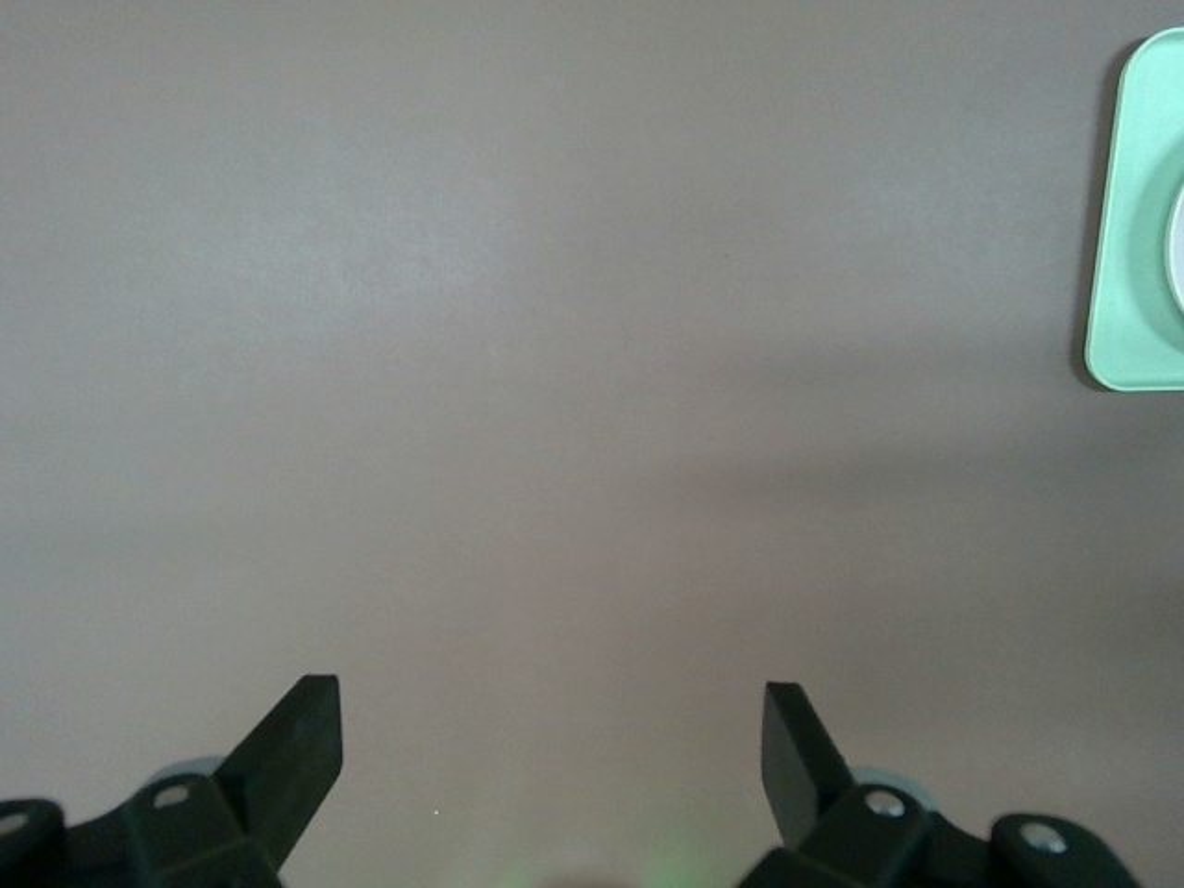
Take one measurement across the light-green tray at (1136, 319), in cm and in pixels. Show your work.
Physical size: about 25.4 cm
Edges: (1134, 52), (1134, 389)
Apparent size = 389 - 52 = 337 px
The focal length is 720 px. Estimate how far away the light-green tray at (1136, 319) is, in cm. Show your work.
Depth = focal length * physical size / apparent size = 720 * 25.4 / 337 = 54.3 cm
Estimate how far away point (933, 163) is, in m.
0.55
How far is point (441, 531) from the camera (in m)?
0.61
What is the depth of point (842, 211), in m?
0.56
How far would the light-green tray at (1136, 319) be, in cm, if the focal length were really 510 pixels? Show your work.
Depth = focal length * physical size / apparent size = 510 * 25.4 / 337 = 38.4 cm
